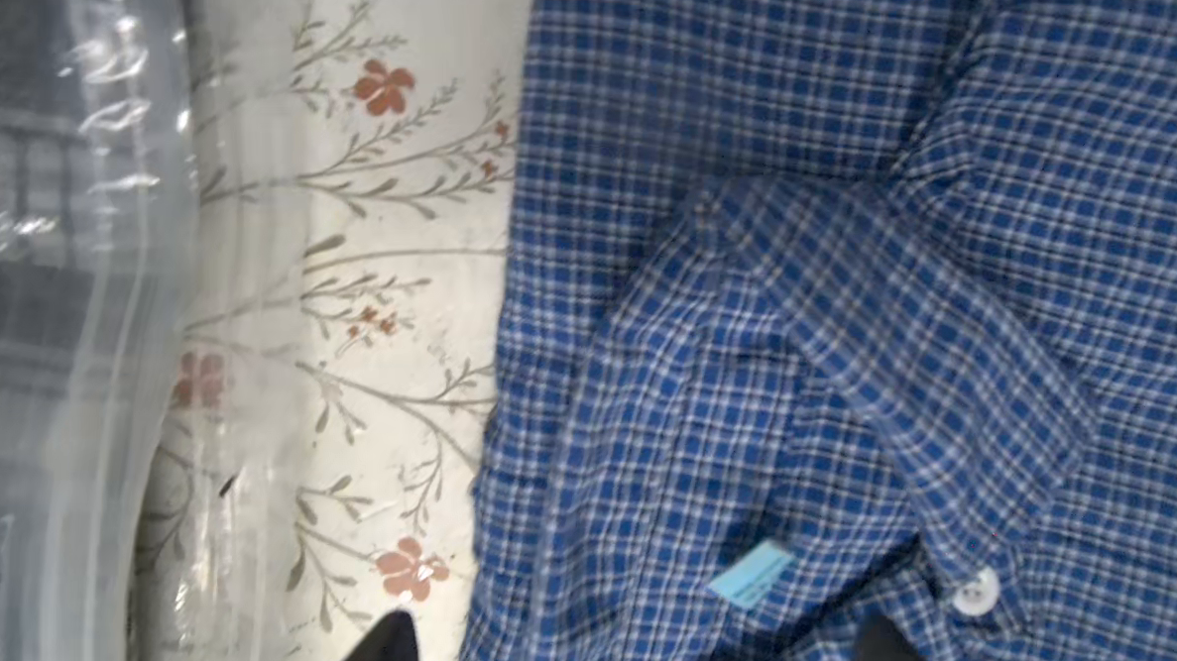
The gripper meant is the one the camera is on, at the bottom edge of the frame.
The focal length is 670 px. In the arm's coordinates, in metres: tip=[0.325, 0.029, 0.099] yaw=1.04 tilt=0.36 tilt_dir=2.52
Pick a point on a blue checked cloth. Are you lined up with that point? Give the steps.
Blue checked cloth: at (1025, 102)
Spot straight below the gripper: (645, 475)
Error right in the image ≈ 0.086 m
Error up in the image ≈ 0.081 m
Image right, in the arm's axes = (cos(yaw), sin(yaw)) = (cos(1.04), sin(1.04)) = (0.506, 0.862)
Image up, in the arm's axes = (-sin(yaw), cos(yaw)) = (-0.862, 0.506)
Move = error right × image right + error up × image up = 0.086 × (0.506, 0.862) + 0.081 × (-0.862, 0.506) = (-0.026, 0.115) m
Target = tip + move = (0.325, 0.029) + (-0.026, 0.115) = (0.299, 0.144) m
Length of the move = √((-0.026)² + 0.115²) = 0.118 m
Lined up (within 0.02 m)? 0.118 ≥ 0.02, so no
